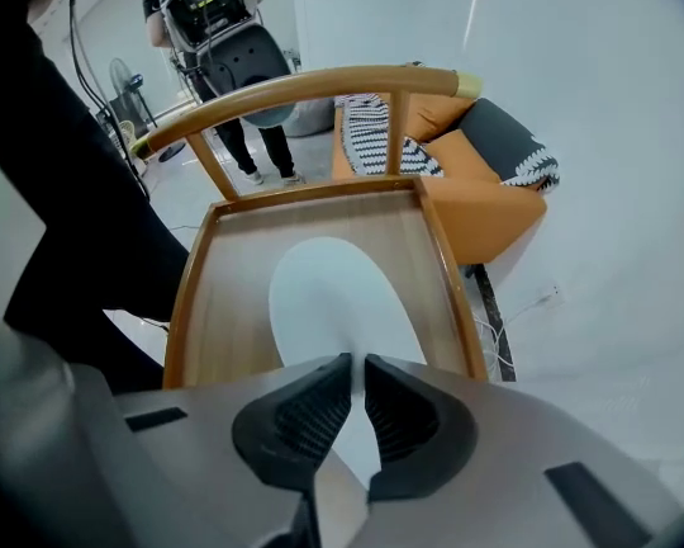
1. Compare the depth of the surface at 217,360 and the surface at 190,183; which is closer to the camera?
surface at 217,360
2. depth of the surface at 323,235
Measure in m. Digits only.
0.212
3. Can you tell how far the surface at 503,209 is from the camera? Measure in m. Digits only.
0.419
4. Let me know whether the surface at 489,113 is farther from the camera than 0.4 m.
Yes
5. What is the distance between the camera and the surface at 271,170? Measure in m. Digits only.
1.285
6. Depth reading at the surface at 457,325? Measure in m. Digits only.
0.149
